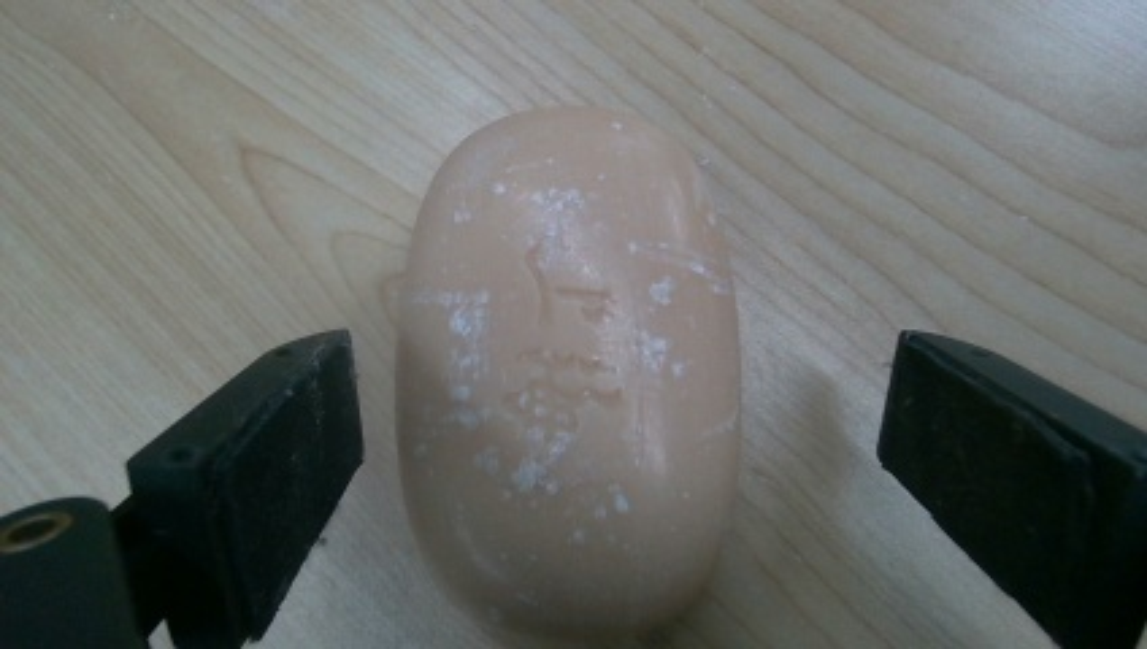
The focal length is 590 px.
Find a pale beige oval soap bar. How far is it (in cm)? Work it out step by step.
Pixel: (572, 358)
Edges: (399, 371), (737, 371)
Size in pixels = 737 - 399 = 338 px
Physical size ≈ 5.4 cm
Distance from the camera = focal length · physical size / size in pixels = 590 · 5.4 / 338 = 9.4 cm
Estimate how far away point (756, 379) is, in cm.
11.4
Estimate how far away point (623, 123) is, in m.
0.103
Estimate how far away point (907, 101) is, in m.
0.124
